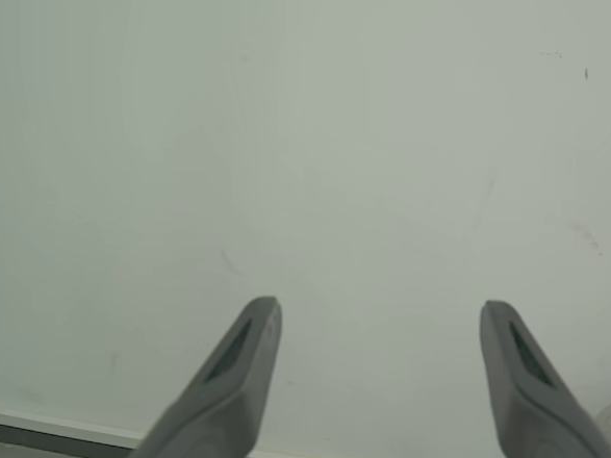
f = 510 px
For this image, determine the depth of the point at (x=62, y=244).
The depth is 0.75 m.
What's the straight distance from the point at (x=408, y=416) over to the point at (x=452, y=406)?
They're about 0.06 m apart.
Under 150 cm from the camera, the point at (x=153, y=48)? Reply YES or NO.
YES
